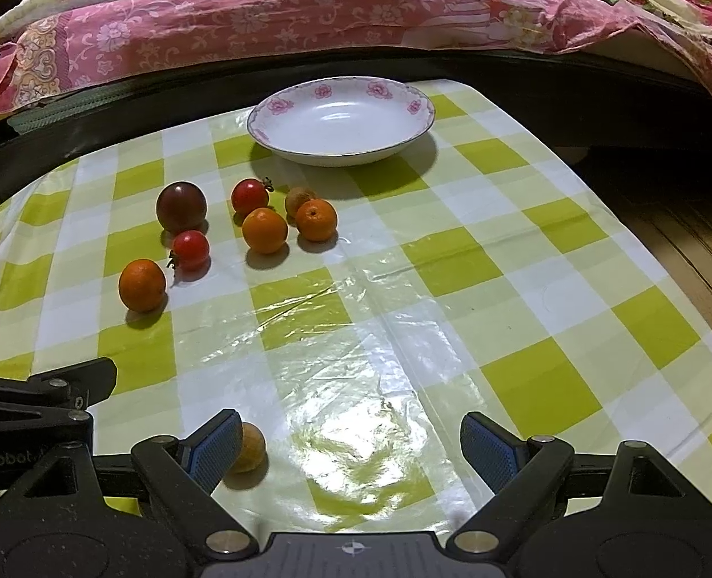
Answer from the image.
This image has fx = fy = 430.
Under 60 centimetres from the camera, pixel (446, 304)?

yes

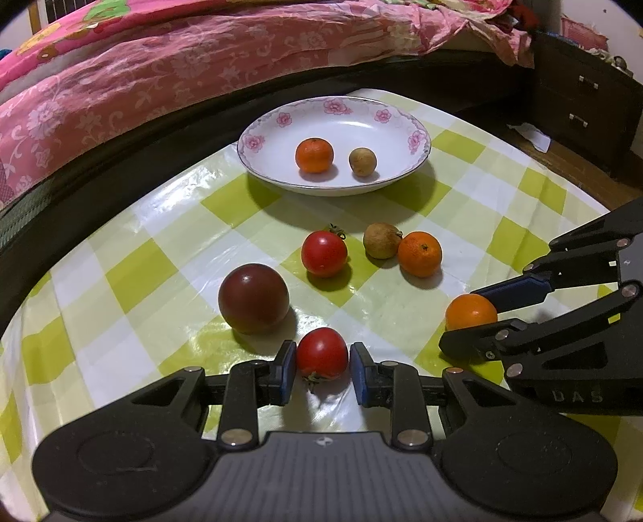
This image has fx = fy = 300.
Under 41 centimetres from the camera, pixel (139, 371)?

yes

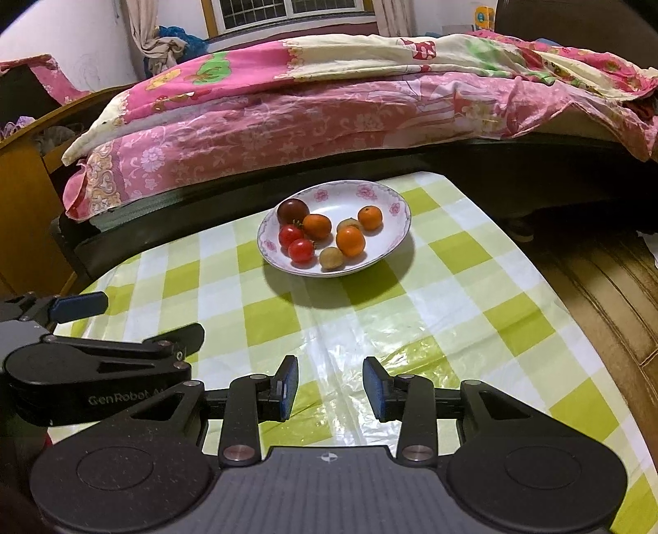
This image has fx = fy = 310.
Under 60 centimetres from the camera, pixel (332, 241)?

yes

